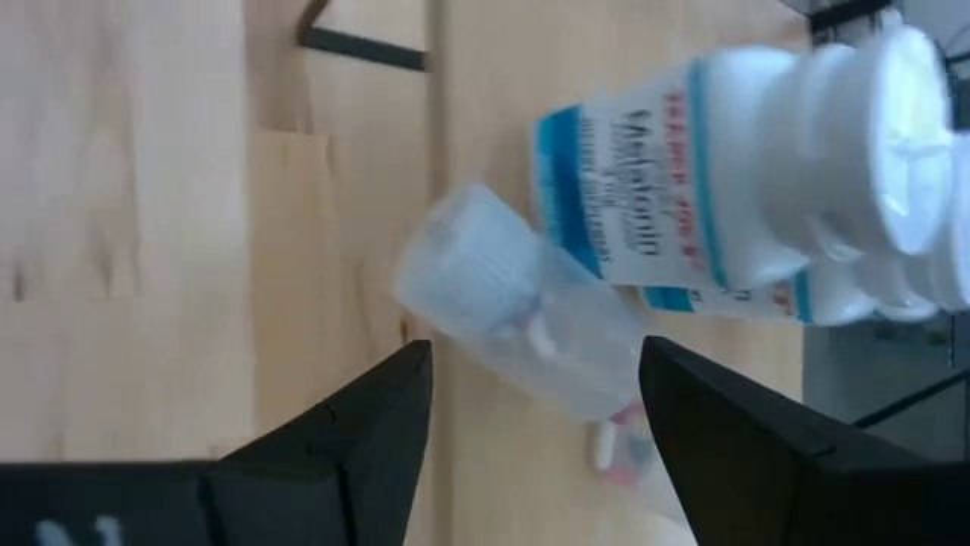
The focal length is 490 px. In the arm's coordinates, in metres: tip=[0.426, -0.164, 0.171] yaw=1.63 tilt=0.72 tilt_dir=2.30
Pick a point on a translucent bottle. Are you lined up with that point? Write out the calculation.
Translucent bottle: at (522, 328)
Spot straight below the gripper: (486, 353)
Offset right in the image ≈ 0.003 m
Offset up in the image ≈ 0.007 m
Image right, in the arm's axes = (cos(yaw), sin(yaw)) = (cos(1.63), sin(1.63)) = (-0.059, 0.998)
Image up, in the arm's axes = (-sin(yaw), cos(yaw)) = (-0.998, -0.059)
Move = offset right × image right + offset up × image up = 0.003 × (-0.059, 0.998) + 0.007 × (-0.998, -0.059) = (-0.007, 0.003) m
Goal = tip + move = (0.426, -0.164) + (-0.007, 0.003) = (0.419, -0.161) m
Distance to move = √((-0.007)² + 0.003²) = 0.008 m
Lined up (within 0.02 m)? 0.008 < 0.02, so yes
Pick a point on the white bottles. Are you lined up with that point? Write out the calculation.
White bottles: at (758, 167)
Spot straight below the gripper: (486, 353)
Offset right in the image ≈ 0.018 m
Offset up in the image ≈ 0.037 m
Image right, in the arm's axes = (cos(yaw), sin(yaw)) = (cos(1.63), sin(1.63)) = (-0.059, 0.998)
Image up, in the arm's axes = (-sin(yaw), cos(yaw)) = (-0.998, -0.059)
Move = offset right × image right + offset up × image up = 0.018 × (-0.059, 0.998) + 0.037 × (-0.998, -0.059) = (-0.038, 0.016) m
Goal = tip + move = (0.426, -0.164) + (-0.038, 0.016) = (0.388, -0.148) m
Distance to move = √((-0.038)² + 0.016²) = 0.041 m
Lined up (within 0.02 m)? 0.041 ≥ 0.02, so no
